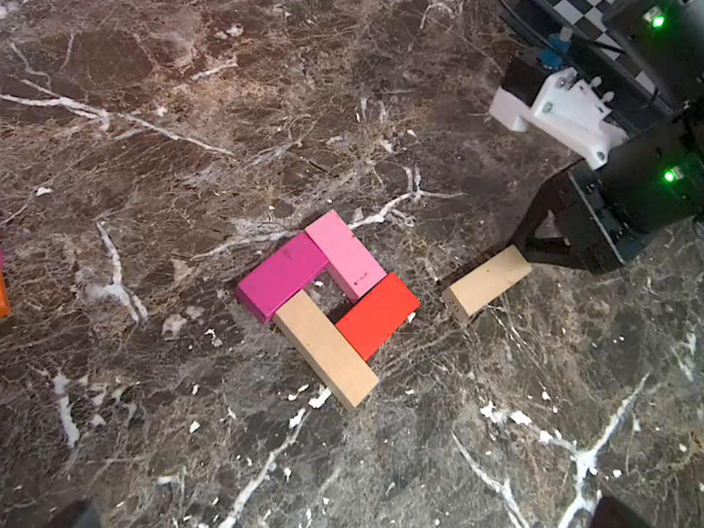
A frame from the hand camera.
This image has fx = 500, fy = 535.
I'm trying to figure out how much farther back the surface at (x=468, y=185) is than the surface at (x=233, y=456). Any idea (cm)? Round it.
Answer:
approx. 14 centimeters
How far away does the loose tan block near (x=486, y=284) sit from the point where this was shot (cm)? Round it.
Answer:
approx. 38 centimeters
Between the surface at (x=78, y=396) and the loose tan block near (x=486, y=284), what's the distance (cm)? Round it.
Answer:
approx. 28 centimeters
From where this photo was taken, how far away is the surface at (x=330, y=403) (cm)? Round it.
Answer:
approx. 32 centimeters
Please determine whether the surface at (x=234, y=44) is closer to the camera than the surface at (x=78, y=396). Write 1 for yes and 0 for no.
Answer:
0
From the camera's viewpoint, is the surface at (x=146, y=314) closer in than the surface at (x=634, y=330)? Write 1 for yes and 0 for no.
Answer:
1
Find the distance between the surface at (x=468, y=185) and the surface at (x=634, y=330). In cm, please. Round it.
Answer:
approx. 18 centimeters
